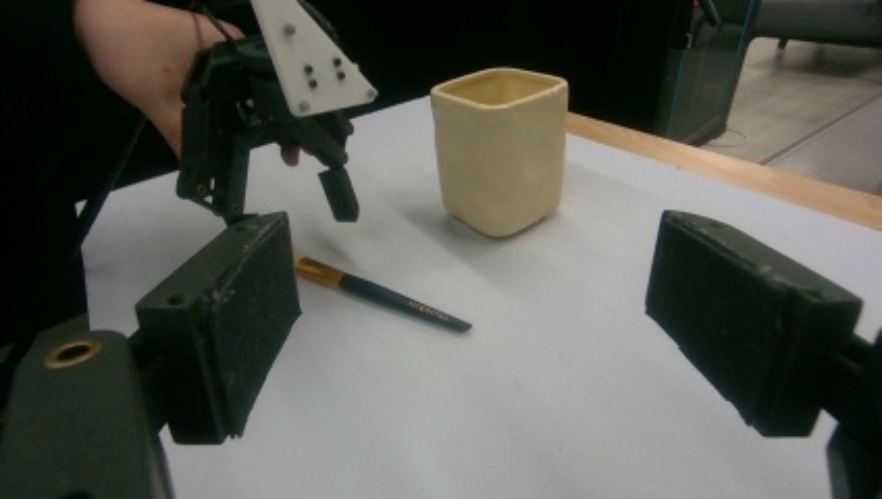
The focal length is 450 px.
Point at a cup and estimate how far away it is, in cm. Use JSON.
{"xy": [498, 107], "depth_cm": 29.8}
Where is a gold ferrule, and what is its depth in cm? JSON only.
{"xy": [313, 271], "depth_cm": 33.7}
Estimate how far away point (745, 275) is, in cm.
7.9
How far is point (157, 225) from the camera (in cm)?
44.3
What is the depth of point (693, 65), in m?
1.622
